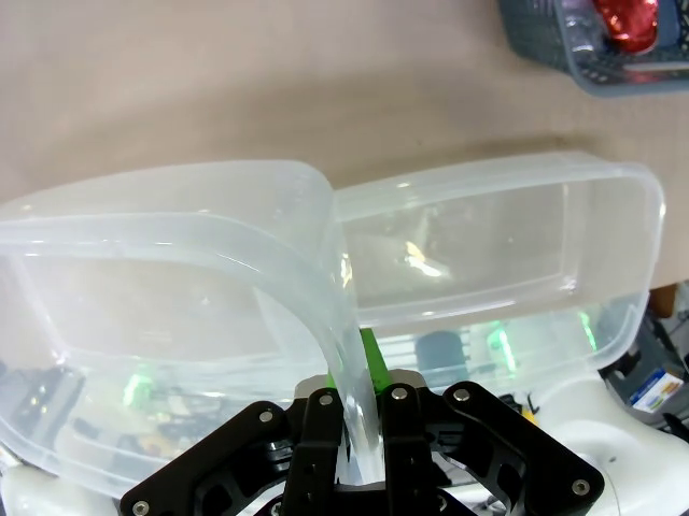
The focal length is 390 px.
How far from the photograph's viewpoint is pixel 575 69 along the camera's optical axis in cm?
16.9

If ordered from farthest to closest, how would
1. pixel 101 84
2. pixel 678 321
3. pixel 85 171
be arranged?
pixel 678 321
pixel 85 171
pixel 101 84

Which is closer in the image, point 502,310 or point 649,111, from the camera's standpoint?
point 649,111

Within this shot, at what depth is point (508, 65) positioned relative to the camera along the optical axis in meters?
0.272

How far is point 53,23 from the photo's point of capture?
24.7 centimetres

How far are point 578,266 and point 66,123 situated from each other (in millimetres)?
560

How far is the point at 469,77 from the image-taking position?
28.2 centimetres

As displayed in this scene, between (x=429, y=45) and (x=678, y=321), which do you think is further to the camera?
(x=678, y=321)

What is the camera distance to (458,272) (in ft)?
1.258

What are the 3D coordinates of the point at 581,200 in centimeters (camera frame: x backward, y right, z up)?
(-33.2, 23.2, 6.5)

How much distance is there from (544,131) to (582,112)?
0.146ft

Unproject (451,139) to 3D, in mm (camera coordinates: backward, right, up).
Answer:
(-312, 90, 108)

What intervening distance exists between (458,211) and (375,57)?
15.6 centimetres

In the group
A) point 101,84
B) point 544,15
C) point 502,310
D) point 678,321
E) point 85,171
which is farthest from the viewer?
point 678,321

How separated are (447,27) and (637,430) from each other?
46.1cm

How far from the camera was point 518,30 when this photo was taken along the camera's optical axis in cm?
23.8

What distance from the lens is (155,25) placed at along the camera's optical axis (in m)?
0.261

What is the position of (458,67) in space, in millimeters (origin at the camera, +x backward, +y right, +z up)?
(-278, 91, 160)

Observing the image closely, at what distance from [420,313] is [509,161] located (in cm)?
18.5

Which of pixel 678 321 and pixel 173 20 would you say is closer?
pixel 173 20

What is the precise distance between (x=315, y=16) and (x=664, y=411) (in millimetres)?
2465

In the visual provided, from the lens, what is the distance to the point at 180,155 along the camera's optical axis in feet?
1.075

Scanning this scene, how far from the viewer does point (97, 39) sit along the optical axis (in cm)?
26.3
